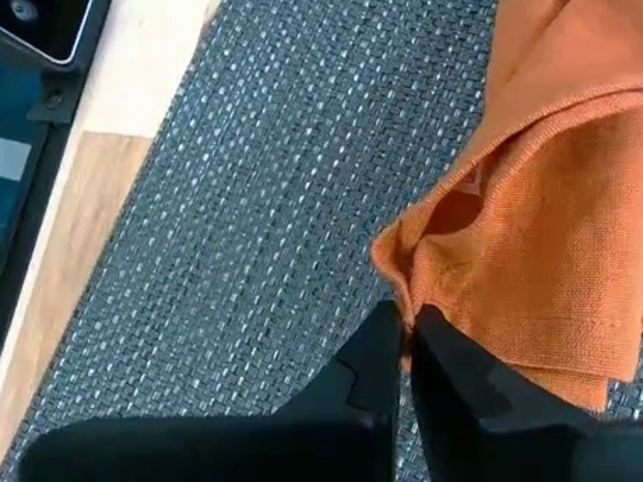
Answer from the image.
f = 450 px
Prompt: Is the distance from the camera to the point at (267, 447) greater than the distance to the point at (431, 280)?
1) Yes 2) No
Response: 2

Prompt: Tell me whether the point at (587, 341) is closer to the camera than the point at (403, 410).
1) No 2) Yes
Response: 2

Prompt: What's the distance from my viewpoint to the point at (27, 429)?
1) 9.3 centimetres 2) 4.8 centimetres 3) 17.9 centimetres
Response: 3

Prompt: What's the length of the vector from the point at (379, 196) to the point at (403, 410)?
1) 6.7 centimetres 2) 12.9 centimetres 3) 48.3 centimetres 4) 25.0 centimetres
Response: 1

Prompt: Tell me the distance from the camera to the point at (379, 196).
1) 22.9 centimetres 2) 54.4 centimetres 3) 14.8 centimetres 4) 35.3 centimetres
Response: 3

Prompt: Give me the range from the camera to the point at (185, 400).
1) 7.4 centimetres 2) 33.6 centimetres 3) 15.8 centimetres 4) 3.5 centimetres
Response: 3

